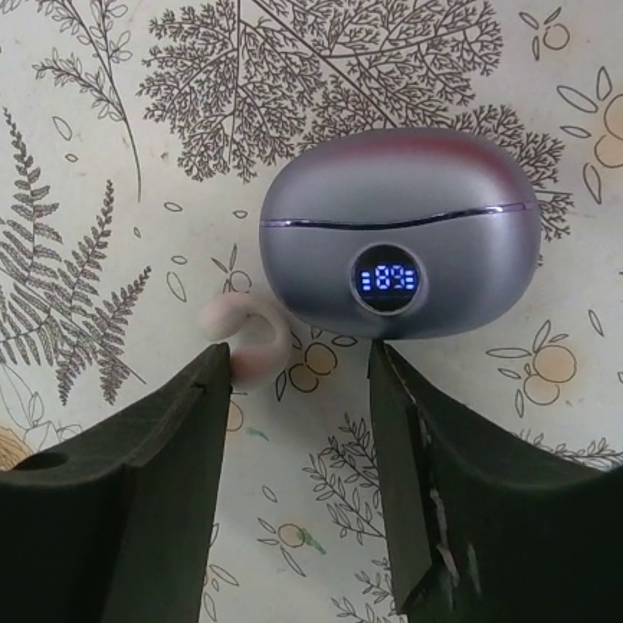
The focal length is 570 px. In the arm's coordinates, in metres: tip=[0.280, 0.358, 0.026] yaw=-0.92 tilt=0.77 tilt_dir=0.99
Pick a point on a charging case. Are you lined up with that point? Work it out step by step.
Charging case: pixel (402, 233)
Where the gripper would land if it went straight down: (312, 346)
Gap right in the image ≈ 0.028 m
Gap up in the image ≈ 0.034 m
Image right, in the arm's axes = (cos(yaw), sin(yaw)) = (cos(-0.92), sin(-0.92)) = (0.606, -0.796)
Image up, in the arm's axes = (-sin(yaw), cos(yaw)) = (0.796, 0.606)
Move = gap right × image right + gap up × image up = 0.028 × (0.606, -0.796) + 0.034 × (0.796, 0.606) = (0.044, -0.002) m
Goal = tip + move = (0.280, 0.358) + (0.044, -0.002) = (0.324, 0.356) m
Length of the move = √(0.044² + (-0.002)²) = 0.044 m
Lined up (within 0.02 m)? 0.044 ≥ 0.02, so no
